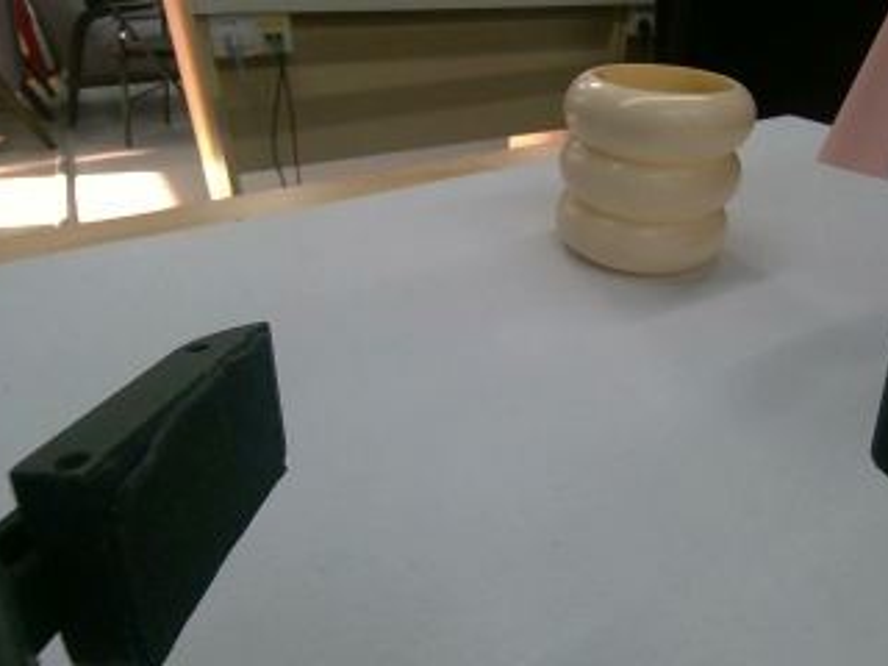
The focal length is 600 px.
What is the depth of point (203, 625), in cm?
16.6
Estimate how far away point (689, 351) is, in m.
0.287
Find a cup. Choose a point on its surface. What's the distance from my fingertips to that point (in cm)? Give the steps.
Where the fingertips would meet: at (567, 344), depth ≈ 11.2 cm
Cup: at (653, 167), depth ≈ 31.3 cm
Forward = object depth − fingertip depth = 31.3 − 11.2 = 20.1 cm
Right of the fingertips ≈ 6.3 cm
Down from the fingertips ≈ -8.8 cm
Distance = √(forward² + right² + down²) = √(20.1² + 6.3² + (-8.8)²) = 22.8 cm
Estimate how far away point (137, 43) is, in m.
2.676
